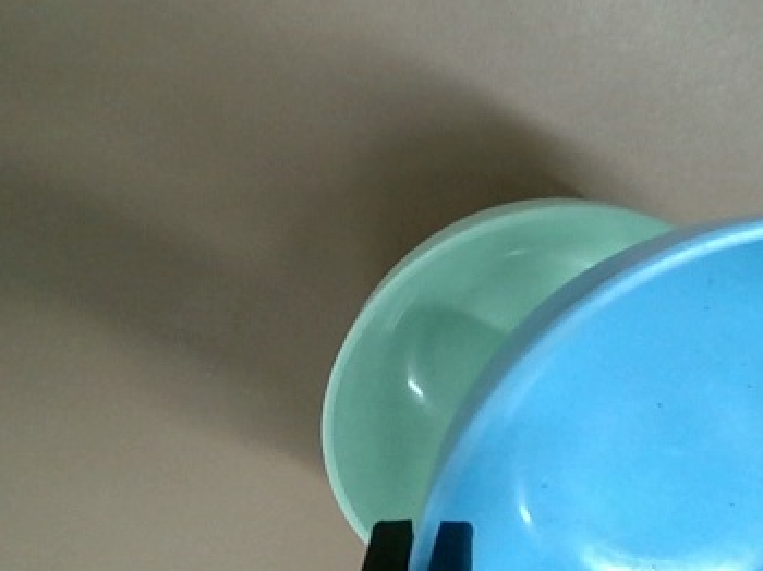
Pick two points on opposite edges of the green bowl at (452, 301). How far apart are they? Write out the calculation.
Physical size ≈ 10.4 cm
Edge pixels: (329, 478), (572, 202)
Size in the image = √((572 − 329)² + (478 − 202)²) = 368 px
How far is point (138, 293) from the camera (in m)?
0.27
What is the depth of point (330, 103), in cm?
25.8
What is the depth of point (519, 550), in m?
0.18
